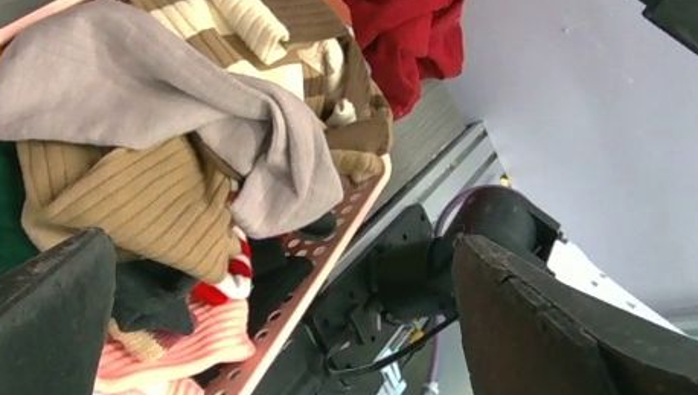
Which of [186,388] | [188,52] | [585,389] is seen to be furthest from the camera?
[186,388]

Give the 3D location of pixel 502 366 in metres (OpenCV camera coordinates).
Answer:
(0.026, 0.029, 0.118)

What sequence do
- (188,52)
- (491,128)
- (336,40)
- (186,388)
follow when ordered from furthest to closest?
(491,128) → (336,40) → (186,388) → (188,52)

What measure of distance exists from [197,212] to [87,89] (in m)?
0.07

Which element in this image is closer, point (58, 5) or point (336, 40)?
point (58, 5)

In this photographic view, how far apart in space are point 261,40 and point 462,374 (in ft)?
1.45

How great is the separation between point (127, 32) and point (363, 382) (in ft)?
1.15

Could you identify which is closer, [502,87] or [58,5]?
[58,5]

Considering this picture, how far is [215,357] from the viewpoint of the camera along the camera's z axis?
328 millimetres

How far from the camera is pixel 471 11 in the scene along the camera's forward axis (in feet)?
2.48

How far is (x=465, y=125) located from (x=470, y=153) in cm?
5.9

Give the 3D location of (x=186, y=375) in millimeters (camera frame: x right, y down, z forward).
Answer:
(-78, 85, 312)

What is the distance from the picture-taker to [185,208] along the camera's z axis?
0.28m

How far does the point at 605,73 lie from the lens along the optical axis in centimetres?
71.9

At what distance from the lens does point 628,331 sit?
91 mm

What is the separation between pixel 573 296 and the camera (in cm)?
10.6

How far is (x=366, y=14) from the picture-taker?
22.18 inches

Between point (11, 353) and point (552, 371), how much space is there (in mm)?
77

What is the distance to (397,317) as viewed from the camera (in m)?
0.55

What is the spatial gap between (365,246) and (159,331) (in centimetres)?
29.9

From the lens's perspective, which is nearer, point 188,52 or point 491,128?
point 188,52

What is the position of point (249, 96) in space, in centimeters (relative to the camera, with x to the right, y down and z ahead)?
(-4.4, -4.5, 28.7)

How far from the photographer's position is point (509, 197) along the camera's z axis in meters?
0.50
